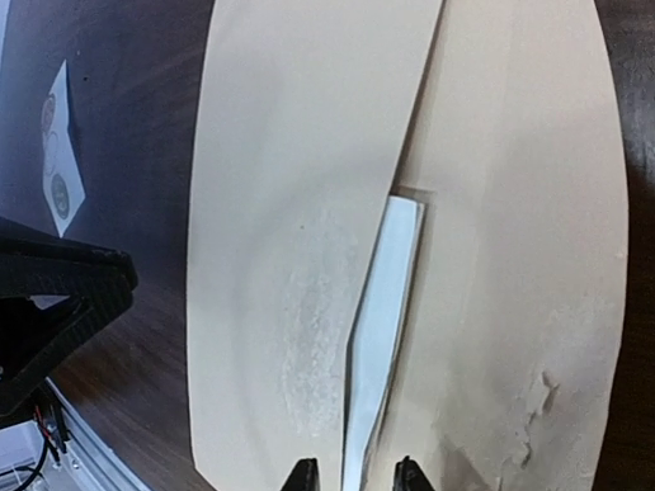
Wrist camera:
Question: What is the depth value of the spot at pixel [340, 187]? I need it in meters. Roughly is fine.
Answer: 0.12 m

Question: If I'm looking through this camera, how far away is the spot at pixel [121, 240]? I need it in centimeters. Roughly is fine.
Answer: 21 cm

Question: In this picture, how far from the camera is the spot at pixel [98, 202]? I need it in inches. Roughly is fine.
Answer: 9 in

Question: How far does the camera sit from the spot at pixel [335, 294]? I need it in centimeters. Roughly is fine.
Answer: 12 cm

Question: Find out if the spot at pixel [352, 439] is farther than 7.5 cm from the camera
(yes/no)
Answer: yes

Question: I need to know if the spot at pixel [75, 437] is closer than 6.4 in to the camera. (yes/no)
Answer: no

